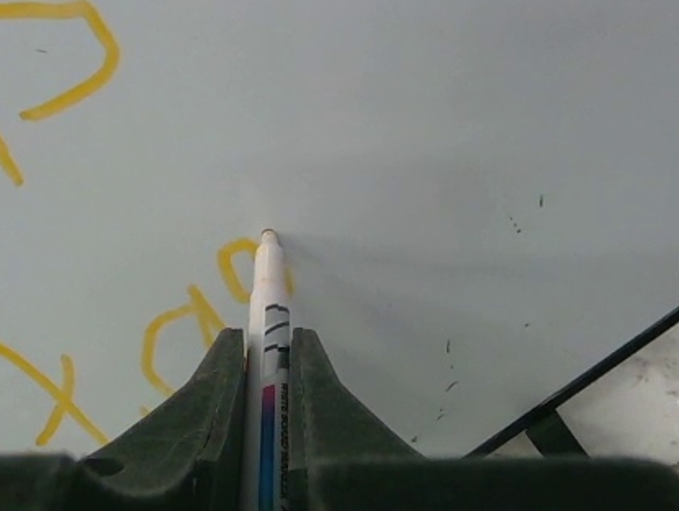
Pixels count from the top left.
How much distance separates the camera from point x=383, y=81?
Depth: 17 centimetres.
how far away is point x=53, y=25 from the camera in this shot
It's about 15 centimetres away.
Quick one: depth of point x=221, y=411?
About 10 centimetres.
